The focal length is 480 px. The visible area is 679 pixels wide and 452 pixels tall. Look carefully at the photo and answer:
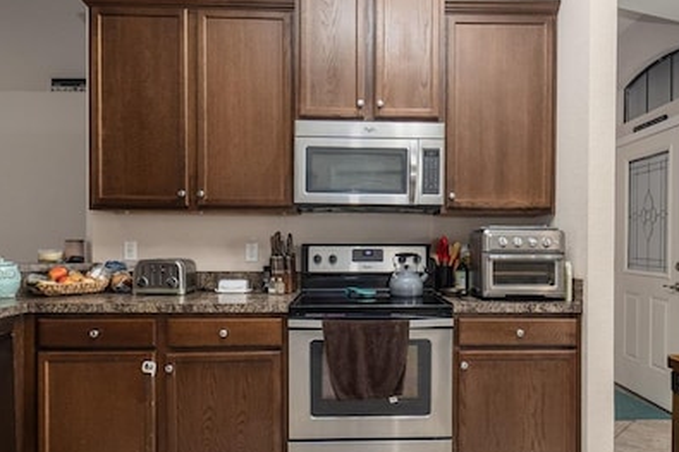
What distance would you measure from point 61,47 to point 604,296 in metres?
5.06

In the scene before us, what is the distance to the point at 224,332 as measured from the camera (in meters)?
2.17

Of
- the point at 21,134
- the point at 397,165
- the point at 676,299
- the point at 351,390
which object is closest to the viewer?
the point at 351,390

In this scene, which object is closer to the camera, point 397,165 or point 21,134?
point 397,165

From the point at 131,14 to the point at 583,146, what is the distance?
2.34 metres

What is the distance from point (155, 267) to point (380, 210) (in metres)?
1.20

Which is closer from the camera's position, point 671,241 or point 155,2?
point 155,2

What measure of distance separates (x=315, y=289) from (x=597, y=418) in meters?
1.54

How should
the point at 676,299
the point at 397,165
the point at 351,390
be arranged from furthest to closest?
the point at 676,299
the point at 397,165
the point at 351,390

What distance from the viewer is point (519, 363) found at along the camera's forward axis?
2155 millimetres

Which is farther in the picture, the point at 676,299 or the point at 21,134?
the point at 21,134

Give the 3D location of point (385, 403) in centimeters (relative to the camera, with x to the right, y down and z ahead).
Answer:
(21, 80, 210)

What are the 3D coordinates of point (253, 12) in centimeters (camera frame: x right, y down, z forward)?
(-43, -108, 260)

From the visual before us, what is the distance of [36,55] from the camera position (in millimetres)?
4812

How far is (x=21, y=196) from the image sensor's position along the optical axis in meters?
4.49

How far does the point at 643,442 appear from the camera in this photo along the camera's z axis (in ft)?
8.77

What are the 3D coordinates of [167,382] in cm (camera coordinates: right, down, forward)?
(-77, 71, 216)

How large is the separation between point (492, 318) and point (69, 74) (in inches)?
178

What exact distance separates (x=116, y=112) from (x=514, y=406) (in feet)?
8.05

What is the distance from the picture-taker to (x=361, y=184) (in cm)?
249

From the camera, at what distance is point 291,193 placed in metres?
2.56

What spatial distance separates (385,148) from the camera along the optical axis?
2.49 m

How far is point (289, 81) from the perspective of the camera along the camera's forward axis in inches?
102
